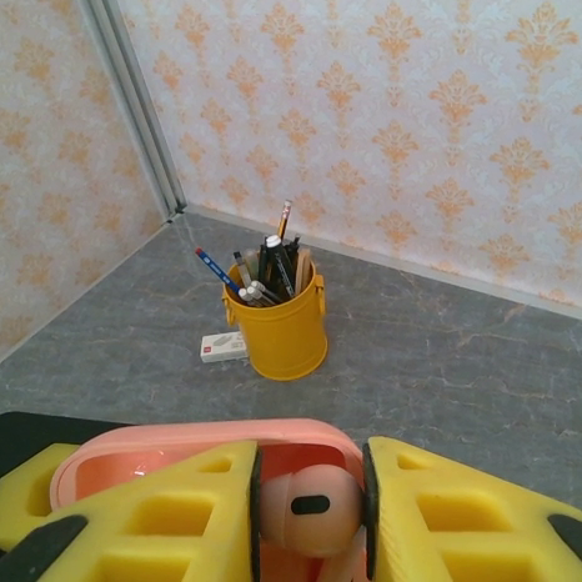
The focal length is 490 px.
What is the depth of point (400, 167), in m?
0.604
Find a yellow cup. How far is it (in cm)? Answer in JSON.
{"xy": [286, 337], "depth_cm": 49.9}
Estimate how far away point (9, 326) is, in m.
0.699
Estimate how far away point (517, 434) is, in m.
0.459
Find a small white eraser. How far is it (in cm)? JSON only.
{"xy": [219, 347], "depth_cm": 57.2}
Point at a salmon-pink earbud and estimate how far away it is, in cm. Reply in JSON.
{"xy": [311, 507], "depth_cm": 8.1}
